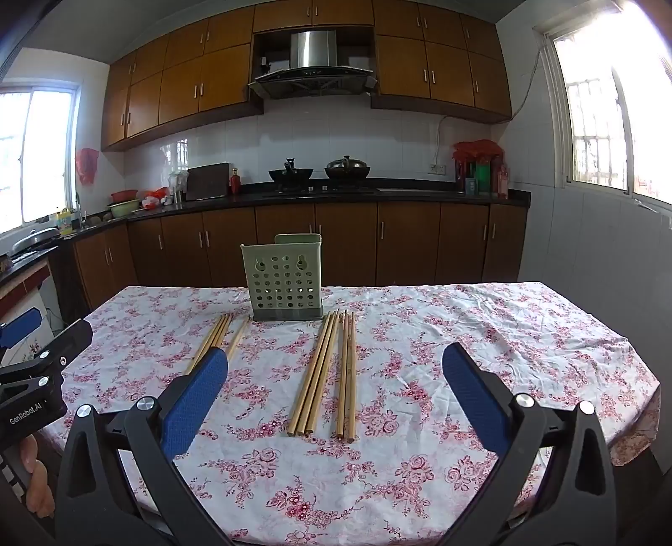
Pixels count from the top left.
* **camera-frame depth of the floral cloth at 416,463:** 0.184 m
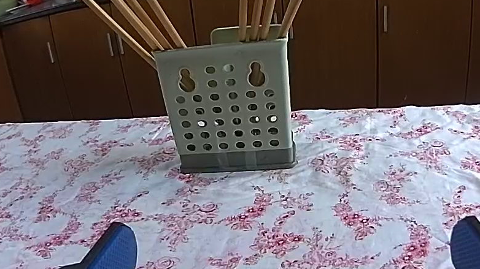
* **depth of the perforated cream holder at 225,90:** 0.351 m
